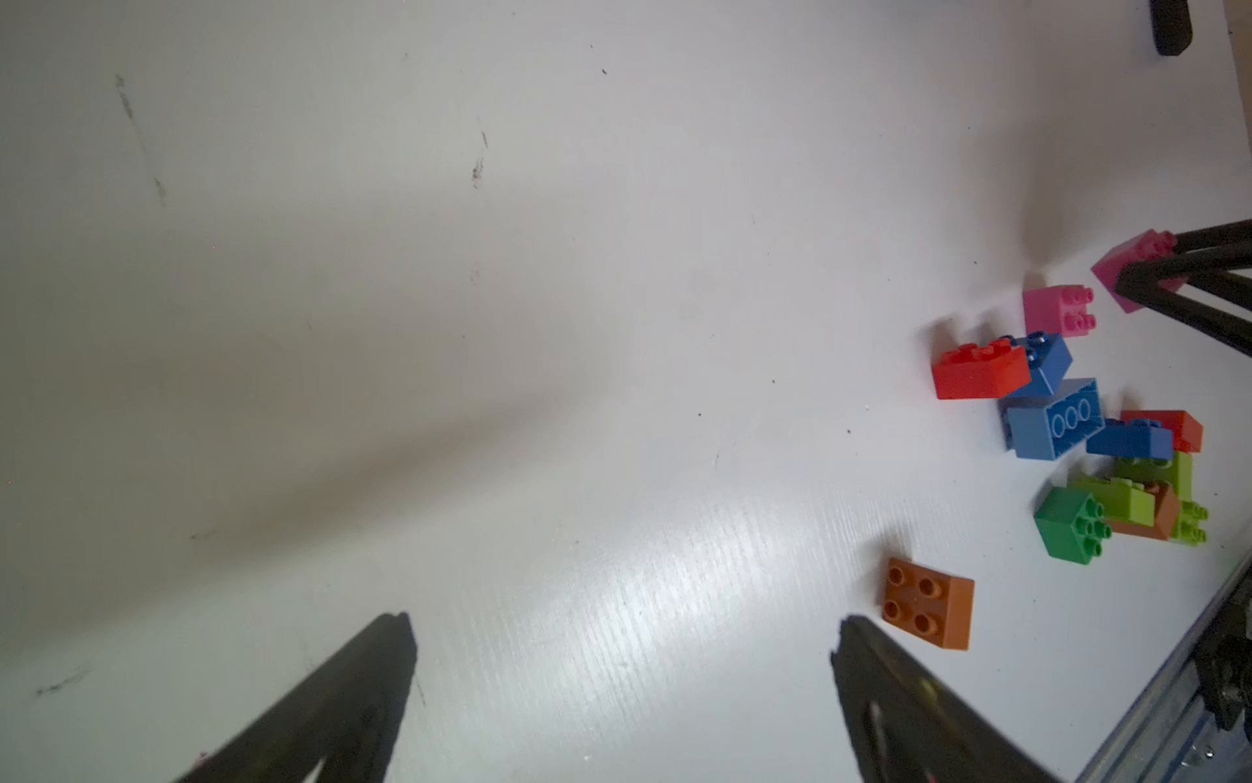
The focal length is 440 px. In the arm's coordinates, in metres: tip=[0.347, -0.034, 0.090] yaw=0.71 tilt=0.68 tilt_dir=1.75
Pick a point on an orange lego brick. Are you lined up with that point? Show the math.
Orange lego brick: at (928, 607)
Spot straight below the gripper: (547, 551)
Offset right in the picture ≈ 0.192 m
Offset up in the picture ≈ -0.041 m
Picture right, in the arm's axes = (cos(yaw), sin(yaw)) = (cos(0.71), sin(0.71)) = (0.758, 0.652)
Picture up, in the arm's axes = (-sin(yaw), cos(yaw)) = (-0.652, 0.758)
Move = offset right × picture right + offset up × picture up = 0.192 × (0.758, 0.652) + (-0.041) × (-0.652, 0.758) = (0.172, 0.094) m
Target = tip + move = (0.347, -0.034) + (0.172, 0.094) = (0.519, 0.060) m
Length of the move = √(0.172² + 0.094²) = 0.196 m
Lined up (within 0.02 m)? 0.196 ≥ 0.02, so no
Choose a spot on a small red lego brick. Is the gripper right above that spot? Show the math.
Small red lego brick: at (975, 373)
Spot straight below the gripper: (547, 551)
Offset right in the picture ≈ 0.226 m
Offset up in the picture ≈ 0.072 m
Picture right, in the arm's axes = (cos(yaw), sin(yaw)) = (cos(0.71), sin(0.71)) = (0.758, 0.652)
Picture up, in the arm's axes = (-sin(yaw), cos(yaw)) = (-0.652, 0.758)
Move = offset right × picture right + offset up × picture up = 0.226 × (0.758, 0.652) + 0.072 × (-0.652, 0.758) = (0.124, 0.202) m
Target = tip + move = (0.347, -0.034) + (0.124, 0.202) = (0.471, 0.168) m
Length of the move = √(0.124² + 0.202²) = 0.237 m
Lined up (within 0.02 m)? 0.237 ≥ 0.02, so no
